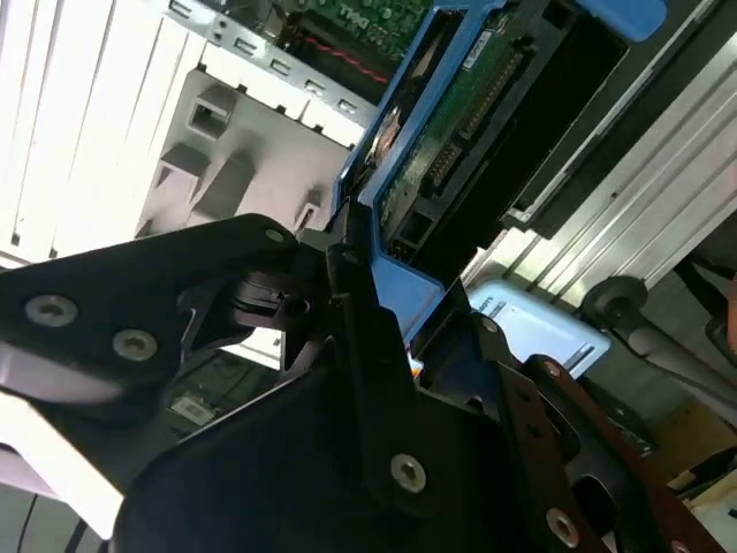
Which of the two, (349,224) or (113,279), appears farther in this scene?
(349,224)

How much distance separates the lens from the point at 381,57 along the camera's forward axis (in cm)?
33.9

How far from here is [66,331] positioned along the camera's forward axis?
0.219 ft

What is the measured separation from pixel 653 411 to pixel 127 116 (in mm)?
2216

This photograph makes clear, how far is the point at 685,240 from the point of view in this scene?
0.542 meters

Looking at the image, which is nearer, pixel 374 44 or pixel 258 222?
pixel 258 222

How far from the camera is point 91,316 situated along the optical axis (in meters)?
0.071

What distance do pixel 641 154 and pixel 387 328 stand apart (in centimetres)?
50.5

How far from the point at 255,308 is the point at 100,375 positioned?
0.153 ft

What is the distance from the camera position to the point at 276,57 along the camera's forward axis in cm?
26.0

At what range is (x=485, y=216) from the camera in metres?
0.130

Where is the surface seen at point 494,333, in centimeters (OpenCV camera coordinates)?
(3.5, 1.7, 12.6)

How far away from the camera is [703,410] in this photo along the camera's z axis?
1.836m

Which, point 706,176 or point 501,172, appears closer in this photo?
point 501,172

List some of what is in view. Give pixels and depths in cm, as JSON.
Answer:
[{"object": "bare circuit board", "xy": [461, 99], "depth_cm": 12.7}]

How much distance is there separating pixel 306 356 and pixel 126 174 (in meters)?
0.456

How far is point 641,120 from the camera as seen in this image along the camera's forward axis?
28.5 centimetres

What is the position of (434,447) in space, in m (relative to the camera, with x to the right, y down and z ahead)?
(0.011, 0.028, 0.073)
